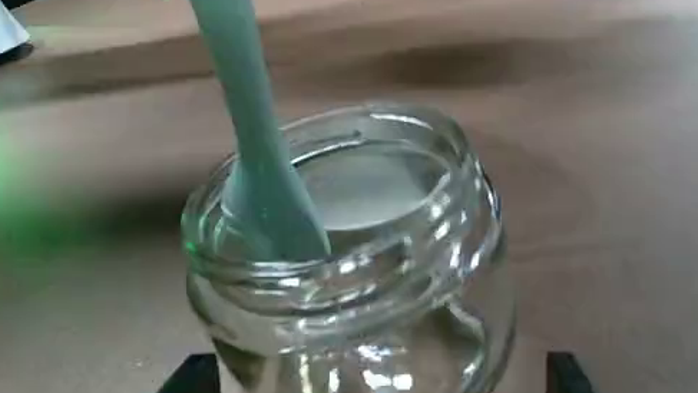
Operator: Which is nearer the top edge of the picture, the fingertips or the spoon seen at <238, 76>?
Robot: the spoon seen at <238, 76>
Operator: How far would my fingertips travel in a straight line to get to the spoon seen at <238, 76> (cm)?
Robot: roughly 8.7 cm
